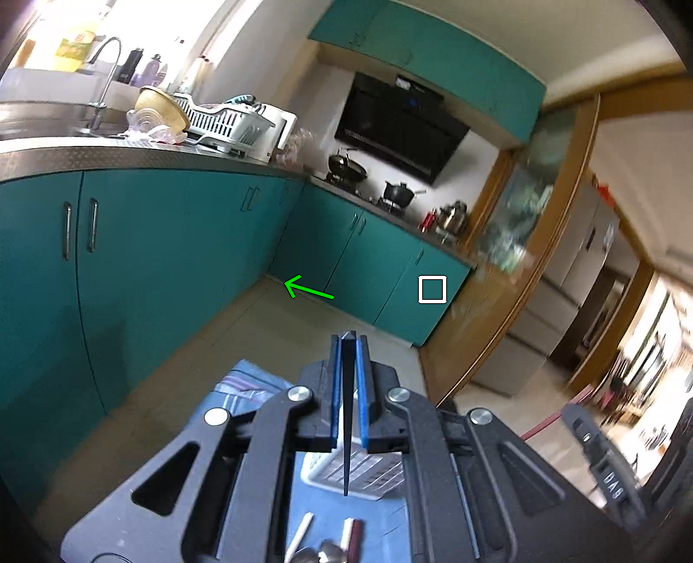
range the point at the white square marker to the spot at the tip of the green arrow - 1.04 meters
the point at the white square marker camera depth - 1.79 meters
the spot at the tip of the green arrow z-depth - 1.88 meters
